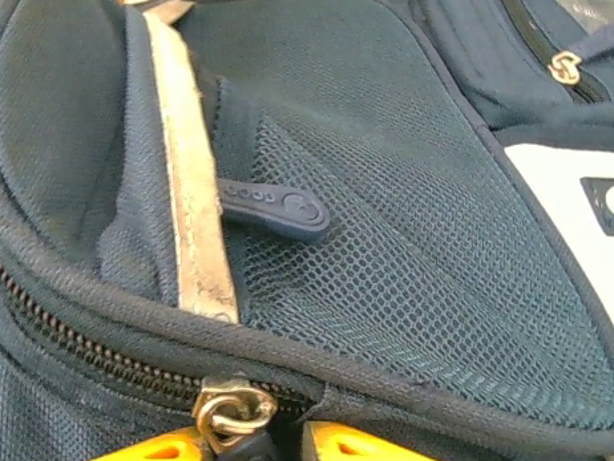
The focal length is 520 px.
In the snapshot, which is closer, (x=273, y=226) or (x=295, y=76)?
(x=273, y=226)

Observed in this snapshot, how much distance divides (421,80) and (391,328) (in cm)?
13.3

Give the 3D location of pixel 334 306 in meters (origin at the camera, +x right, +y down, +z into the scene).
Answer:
(0.005, 0.014, 0.097)

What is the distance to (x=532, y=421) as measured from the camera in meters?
0.094

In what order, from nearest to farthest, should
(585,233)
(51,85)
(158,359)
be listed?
(158,359)
(51,85)
(585,233)

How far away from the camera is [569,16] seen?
23.1cm

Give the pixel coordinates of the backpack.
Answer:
[407,211]

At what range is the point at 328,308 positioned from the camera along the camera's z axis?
96 mm

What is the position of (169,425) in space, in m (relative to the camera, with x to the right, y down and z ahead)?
(-0.023, 0.033, 0.085)

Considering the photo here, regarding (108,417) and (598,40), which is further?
(598,40)

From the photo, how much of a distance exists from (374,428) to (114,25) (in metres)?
0.110

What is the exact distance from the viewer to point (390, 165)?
0.475 feet

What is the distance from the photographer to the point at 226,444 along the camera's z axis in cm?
7.7

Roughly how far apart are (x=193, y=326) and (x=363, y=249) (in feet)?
0.151

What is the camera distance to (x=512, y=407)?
93 millimetres

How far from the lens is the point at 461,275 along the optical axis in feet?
0.405

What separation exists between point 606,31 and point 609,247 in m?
0.111

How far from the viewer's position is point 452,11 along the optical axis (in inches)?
9.16

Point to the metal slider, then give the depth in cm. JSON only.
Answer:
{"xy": [230, 408], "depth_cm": 7.7}
